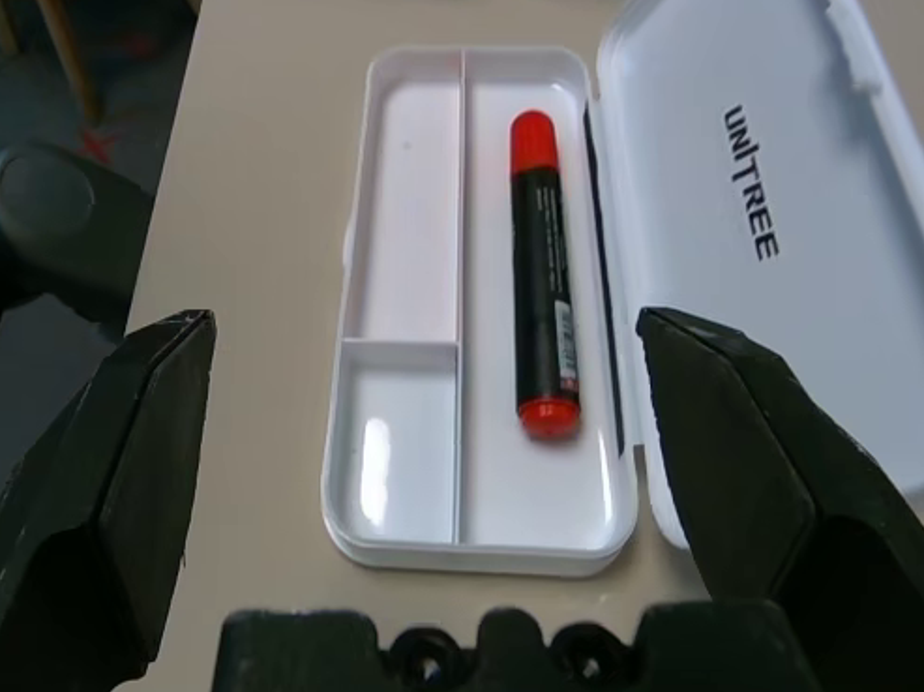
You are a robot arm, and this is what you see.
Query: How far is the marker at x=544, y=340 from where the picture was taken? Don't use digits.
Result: twenty-two centimetres
